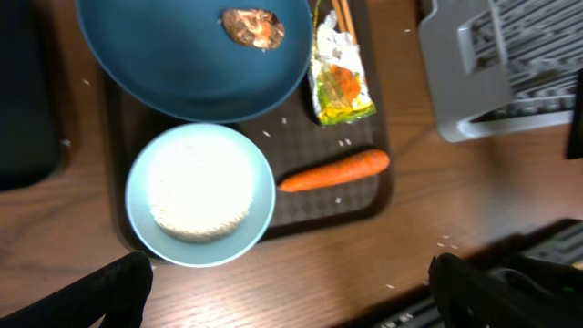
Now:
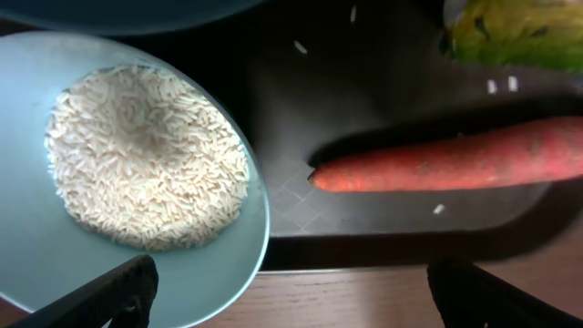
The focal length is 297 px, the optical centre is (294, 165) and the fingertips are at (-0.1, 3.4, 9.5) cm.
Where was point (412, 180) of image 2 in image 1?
[322, 179]
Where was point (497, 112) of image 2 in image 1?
[346, 152]
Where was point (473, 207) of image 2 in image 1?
[352, 196]
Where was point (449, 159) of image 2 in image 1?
[333, 168]
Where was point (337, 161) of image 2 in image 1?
[290, 176]
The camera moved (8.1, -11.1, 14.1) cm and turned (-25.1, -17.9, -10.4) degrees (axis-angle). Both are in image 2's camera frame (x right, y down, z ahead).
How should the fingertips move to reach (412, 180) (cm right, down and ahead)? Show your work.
In image 1: (322, 179)
Lens distortion: small
Corrected for the turn = (322, 179) rotated by (25.1, 17.9, 10.4) degrees = (439, 53)
Shift in y = 53 - 180 = -127 px
Pixels from centre = 53 - 165 = -112 px
Depth = (focal length · move down - pixels from centre · move ahead) / shift = (297 · (-11.1) - (-112) · 14.1) / (-127) = (-3296.7 - (-1579.2)) / (-127) = -1717.5 / (-127) = 13.5 cm
Right of the camera = (x - centre x) · depth / focal length = (412 - 294) · 13.5 / 297 = 5.4 cm
Down from the camera = (y - centre y) · depth / focal length = (180 - 165) · 13.5 / 297 = 0.7 cm
Offset = (right, down, depth) - fingertips = (5.4, 0.7, 13.5) - (-0.1, 3.4, 9.5) = (5.5, -2.7, 4.0) cm
Is that point where the fingertips would close? no
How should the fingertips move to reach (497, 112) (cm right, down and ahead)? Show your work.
In image 1: (346, 152)
Lens distortion: small
Corrected for the turn = (346, 152) rotated by (25.1, 17.9, 10.4) degrees = (482, 21)
Shift in y = 21 - 112 = -91 px
Pixels from centre = 21 - 165 = -144 px
Depth = (focal length · move down - pixels from centre · move ahead) / shift = (297 · (-11.1) - (-144) · 14.1) / (-91) = (-3296.7 - (-2030.4)) / (-91) = -1266.3 / (-91) = 13.9 cm
Right of the camera = (x - centre x) · depth / focal length = (497 - 294) · 13.9 / 297 = 9.5 cm
Down from the camera = (y - centre y) · depth / focal length = (112 - 165) · 13.9 / 297 = -2.5 cm
Offset = (right, down, depth) - fingertips = (9.5, -2.5, 13.9) - (-0.1, 3.4, 9.5) = (9.6, -5.9, 4.4) cm
Is that point where the fingertips would close? no
